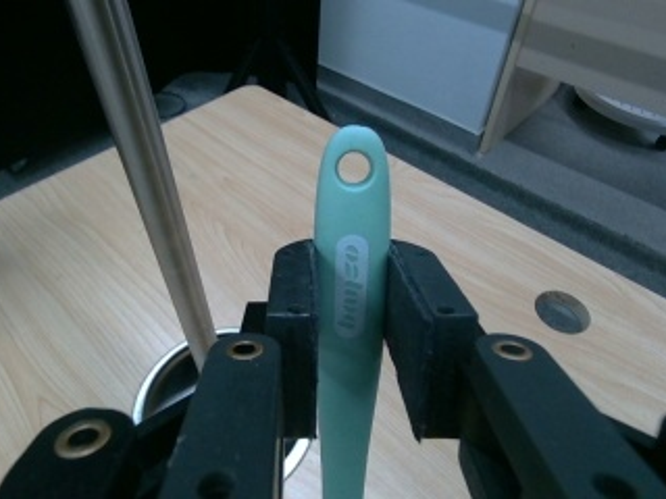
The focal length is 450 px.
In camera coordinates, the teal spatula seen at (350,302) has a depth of 0.103 meters.
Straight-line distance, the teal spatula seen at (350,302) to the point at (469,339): 0.033 meters.
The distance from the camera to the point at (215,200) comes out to 0.527 meters.
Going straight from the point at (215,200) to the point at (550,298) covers 0.373 meters.
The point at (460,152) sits 1.591 meters from the camera.
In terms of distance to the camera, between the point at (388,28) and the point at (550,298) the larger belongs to the point at (388,28).
